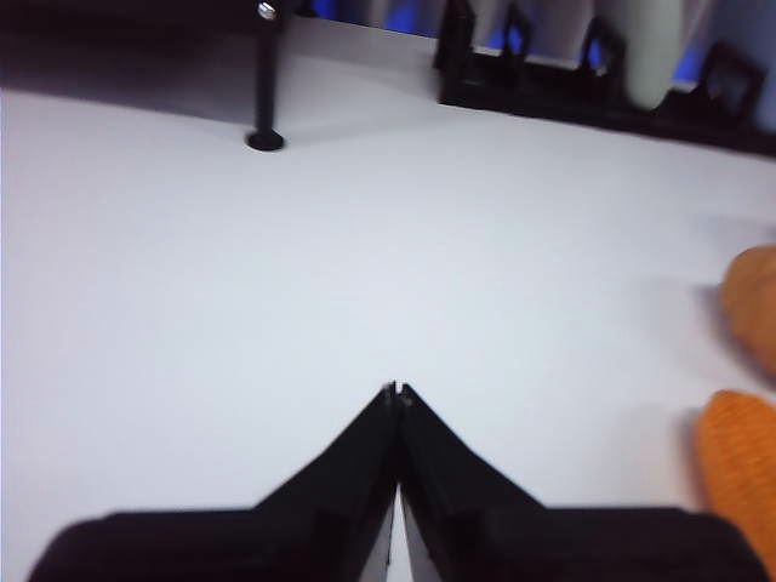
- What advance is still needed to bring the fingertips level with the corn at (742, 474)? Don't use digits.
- six centimetres
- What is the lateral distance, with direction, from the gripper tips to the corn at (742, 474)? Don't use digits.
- thirteen centimetres right
